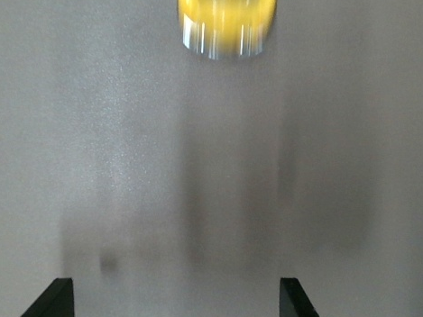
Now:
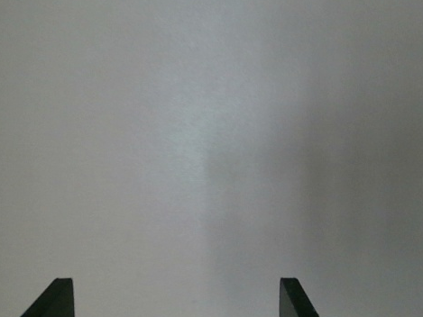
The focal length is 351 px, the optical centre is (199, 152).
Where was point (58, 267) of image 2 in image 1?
out of view
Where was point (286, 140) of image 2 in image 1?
[206, 161]
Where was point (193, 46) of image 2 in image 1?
out of view
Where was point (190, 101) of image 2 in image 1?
[27, 93]
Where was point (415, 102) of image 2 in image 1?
[413, 92]
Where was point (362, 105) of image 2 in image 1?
[331, 99]
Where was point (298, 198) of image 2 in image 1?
[230, 263]
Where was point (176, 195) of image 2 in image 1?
[9, 271]
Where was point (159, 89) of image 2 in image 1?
out of view
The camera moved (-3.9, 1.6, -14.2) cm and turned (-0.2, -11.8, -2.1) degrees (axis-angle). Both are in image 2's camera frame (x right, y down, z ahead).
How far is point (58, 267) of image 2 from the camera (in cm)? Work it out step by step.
In image 1: out of view, so can't triangulate
Estimated depth ≈ 36.4 cm
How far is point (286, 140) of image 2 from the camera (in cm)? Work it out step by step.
In image 1: (206, 161)
Lens distortion: small
Without the rotation = (206, 161) rotated by (0.2, 11.8, 2.1) degrees = (279, 162)
Disparity in y = 162 − 140 = 22 px
Pixels from centre = 162 − 152 = 10 px
Depth = (focal length × move down − pixels from centre × move ahead) ÷ disparity = (351 × 1.6 − 10 × (-14.2)) ÷ 22 = (561.6 − (-142)) ÷ 22 = 703.6 ÷ 22 = 32.0 cm
